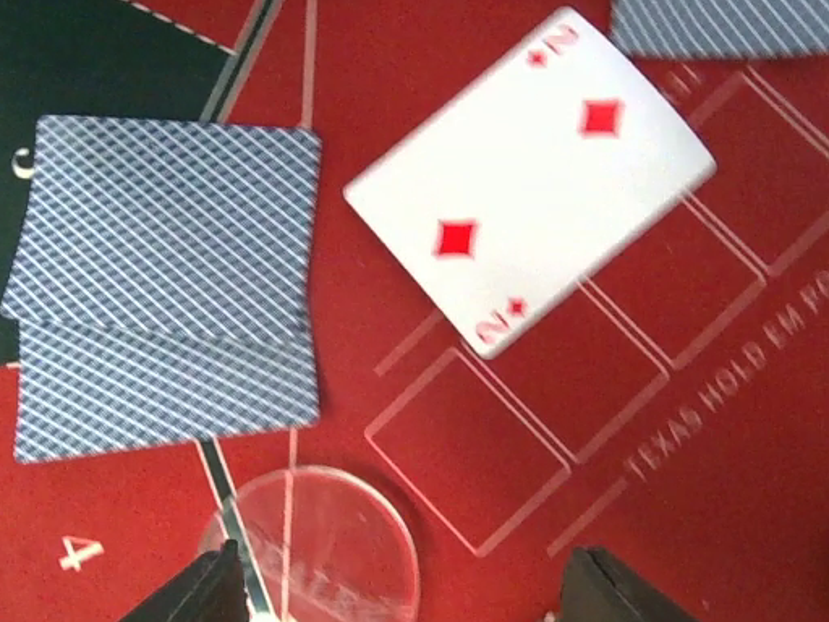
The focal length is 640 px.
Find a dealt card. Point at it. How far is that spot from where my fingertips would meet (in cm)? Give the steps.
Where the fingertips would meet: pixel (403, 582), depth: about 9.6 cm
Dealt card: pixel (559, 156), depth: about 17.5 cm
Forward = object depth - fingertip depth = 17.5 - 9.6 = 7.9 cm
Right of the fingertips: about 4.5 cm
Down from the fingertips: about -9.0 cm
Total distance = sqrt(forward^2 + right^2 + down^2) = sqrt(7.9^2 + 4.5^2 + (-9.0)^2) = 12.8 cm
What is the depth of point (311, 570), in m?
0.171
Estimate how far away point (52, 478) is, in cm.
18.2
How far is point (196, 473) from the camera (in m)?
0.179
